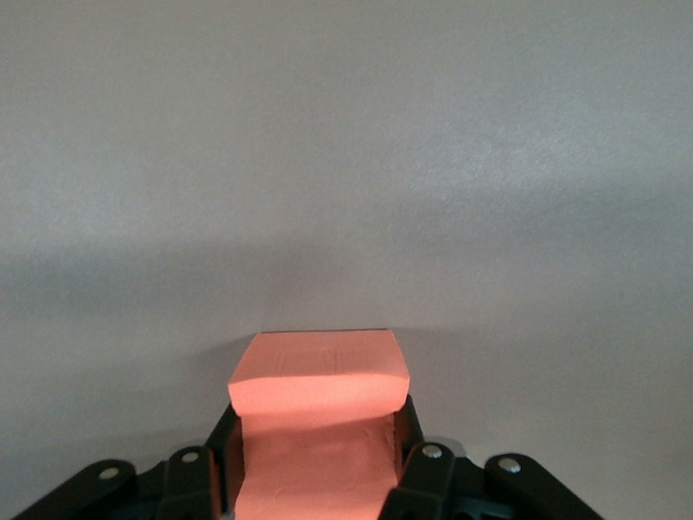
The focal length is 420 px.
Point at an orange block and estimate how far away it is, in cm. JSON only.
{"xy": [316, 395], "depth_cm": 13.6}
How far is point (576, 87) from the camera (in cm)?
19.3
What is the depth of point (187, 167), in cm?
18.8
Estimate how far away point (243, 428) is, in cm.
13.9
